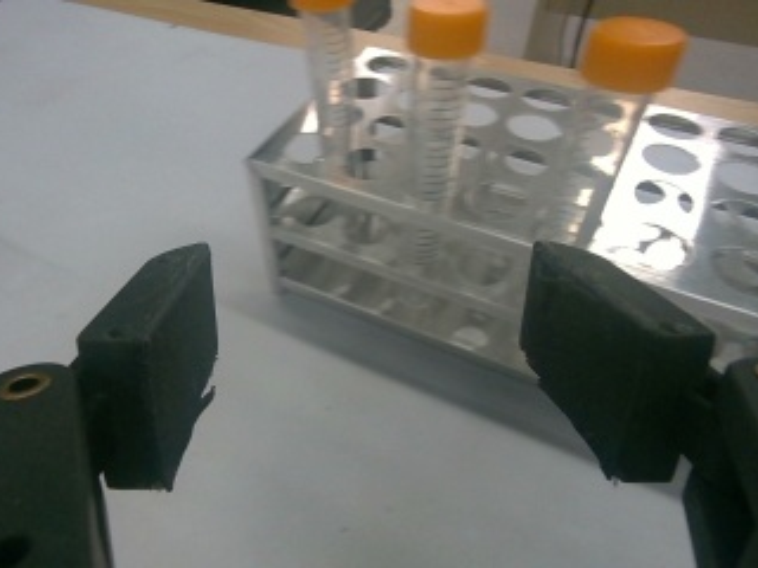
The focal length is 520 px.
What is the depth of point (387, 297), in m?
0.207
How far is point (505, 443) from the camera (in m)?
0.185
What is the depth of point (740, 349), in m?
0.140
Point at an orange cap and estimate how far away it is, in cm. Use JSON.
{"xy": [636, 48], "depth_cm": 11.4}
